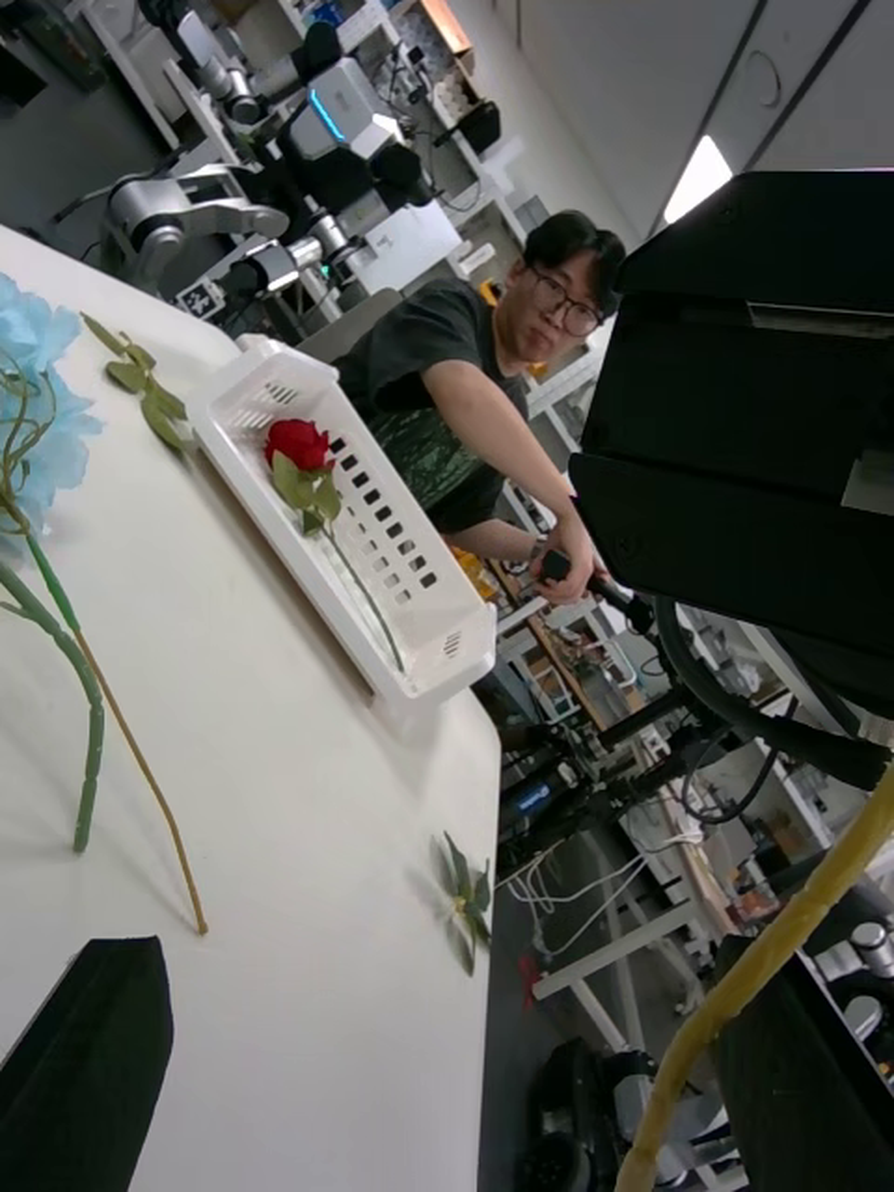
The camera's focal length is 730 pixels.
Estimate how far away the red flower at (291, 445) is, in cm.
82.6
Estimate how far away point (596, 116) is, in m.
4.980
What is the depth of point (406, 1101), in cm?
39.8
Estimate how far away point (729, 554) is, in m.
0.103
